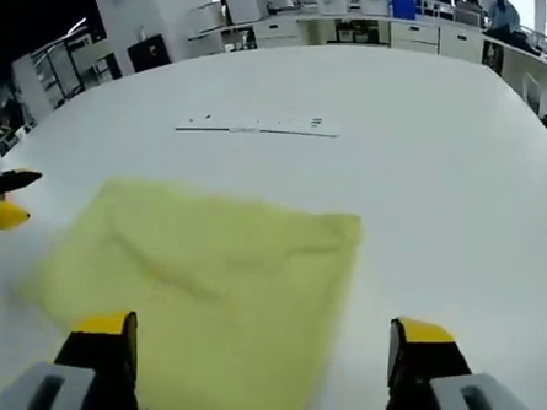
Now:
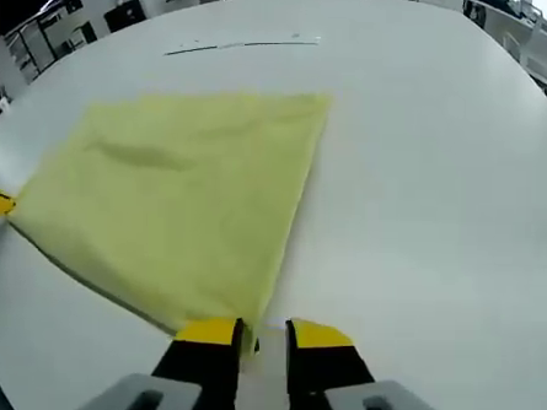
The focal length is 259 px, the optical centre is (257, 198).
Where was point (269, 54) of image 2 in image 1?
[289, 151]
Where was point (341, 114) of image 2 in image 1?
[360, 262]
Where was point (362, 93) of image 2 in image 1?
[386, 227]
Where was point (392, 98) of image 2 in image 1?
[419, 232]
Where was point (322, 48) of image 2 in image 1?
[347, 144]
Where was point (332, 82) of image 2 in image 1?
[355, 207]
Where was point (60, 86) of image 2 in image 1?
[75, 136]
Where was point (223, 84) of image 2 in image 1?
[235, 194]
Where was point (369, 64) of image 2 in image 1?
[397, 173]
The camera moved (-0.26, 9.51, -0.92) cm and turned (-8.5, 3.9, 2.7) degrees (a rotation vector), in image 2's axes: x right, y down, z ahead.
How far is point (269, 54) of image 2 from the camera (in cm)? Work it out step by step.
In image 1: (289, 151)
Lens distortion: too large to triangulate
Depth by eye: about 32.9 cm
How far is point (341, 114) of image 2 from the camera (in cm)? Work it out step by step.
In image 1: (360, 262)
Lens distortion: too large to triangulate
Depth by eye: about 21.7 cm
